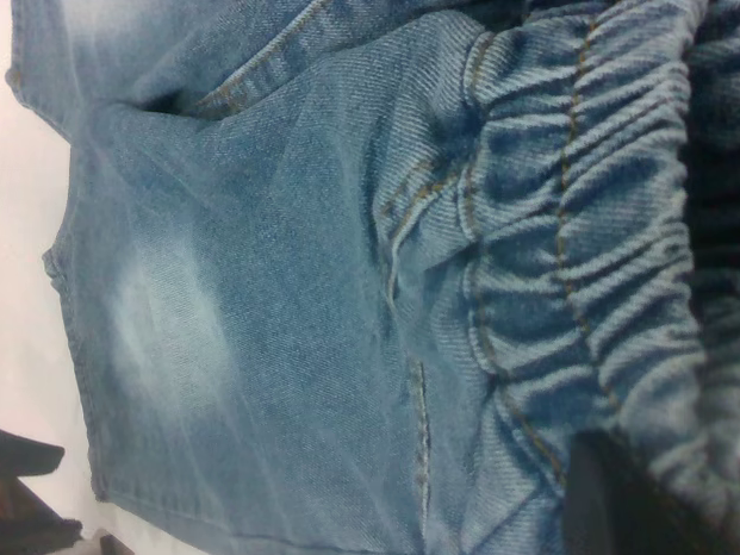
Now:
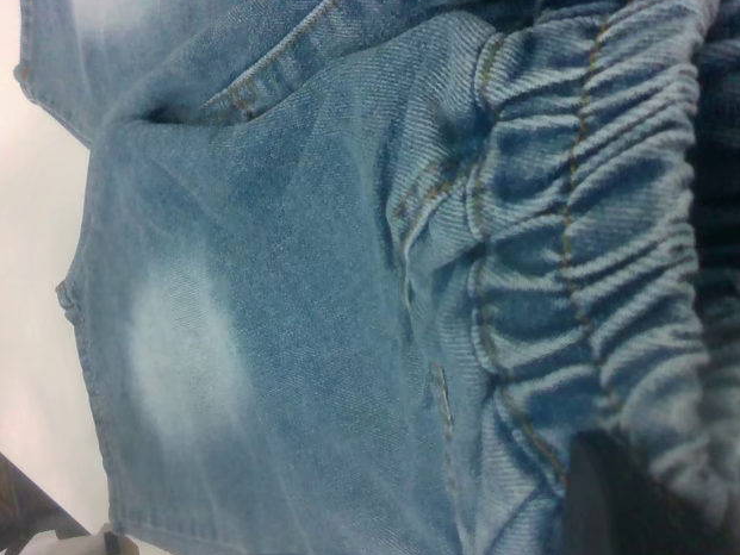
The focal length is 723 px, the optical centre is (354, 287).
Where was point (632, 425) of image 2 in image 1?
moved
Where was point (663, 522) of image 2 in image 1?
on the gripper
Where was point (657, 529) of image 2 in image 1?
on the gripper
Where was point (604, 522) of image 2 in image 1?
on the gripper
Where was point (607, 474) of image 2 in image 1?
on the gripper
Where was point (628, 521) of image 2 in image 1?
on the gripper
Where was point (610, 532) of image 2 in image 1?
on the gripper
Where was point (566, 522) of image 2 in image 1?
on the gripper
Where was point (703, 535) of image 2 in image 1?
on the gripper
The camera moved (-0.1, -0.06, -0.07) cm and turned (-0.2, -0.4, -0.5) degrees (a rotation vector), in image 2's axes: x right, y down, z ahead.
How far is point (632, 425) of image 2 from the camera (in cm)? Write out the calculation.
In image 1: it moved, so can't triangulate
Depth by eye ≈ 11.2 cm
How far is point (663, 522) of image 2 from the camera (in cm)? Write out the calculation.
In image 1: it moves with the camera, so can't triangulate
Depth by eye ≈ 9.5 cm
